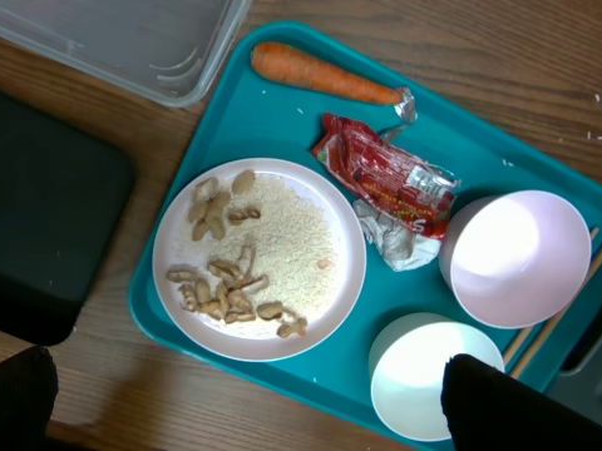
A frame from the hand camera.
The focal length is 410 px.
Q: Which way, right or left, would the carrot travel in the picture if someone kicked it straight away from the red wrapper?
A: Left
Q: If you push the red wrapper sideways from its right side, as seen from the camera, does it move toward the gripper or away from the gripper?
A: Toward the gripper
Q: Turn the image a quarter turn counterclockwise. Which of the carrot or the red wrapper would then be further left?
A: The carrot
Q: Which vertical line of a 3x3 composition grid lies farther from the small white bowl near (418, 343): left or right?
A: Left
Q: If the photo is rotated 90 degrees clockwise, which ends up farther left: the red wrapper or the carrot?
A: The red wrapper
